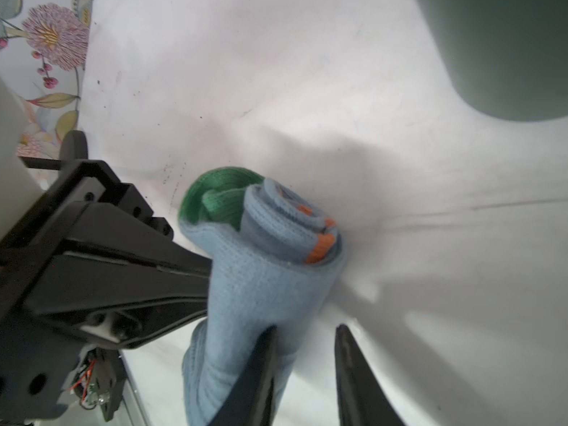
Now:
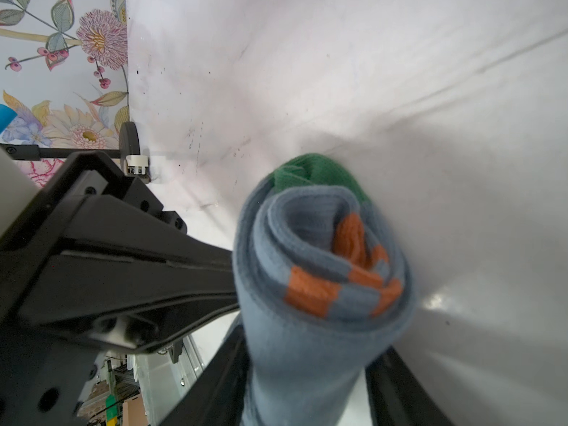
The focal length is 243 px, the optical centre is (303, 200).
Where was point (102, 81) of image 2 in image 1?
[47, 79]
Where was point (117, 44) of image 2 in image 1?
[73, 44]
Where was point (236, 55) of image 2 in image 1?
[237, 113]
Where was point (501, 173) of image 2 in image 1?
[488, 289]
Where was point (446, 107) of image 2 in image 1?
[447, 227]
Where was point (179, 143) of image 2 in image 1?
[149, 173]
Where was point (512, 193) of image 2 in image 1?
[496, 306]
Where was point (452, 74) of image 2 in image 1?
[453, 203]
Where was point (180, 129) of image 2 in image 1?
[152, 160]
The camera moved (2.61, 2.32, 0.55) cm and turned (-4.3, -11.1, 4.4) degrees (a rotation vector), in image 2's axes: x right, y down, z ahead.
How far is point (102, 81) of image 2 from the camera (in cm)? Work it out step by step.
Match in image 1: (47, 79)
Lens distortion: small, but non-square pixels can throw off triangulation
Estimated depth: about 49.0 cm
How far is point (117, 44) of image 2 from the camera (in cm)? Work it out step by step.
Match in image 1: (73, 44)
Lens distortion: small, but non-square pixels can throw off triangulation
Estimated depth: about 48.4 cm
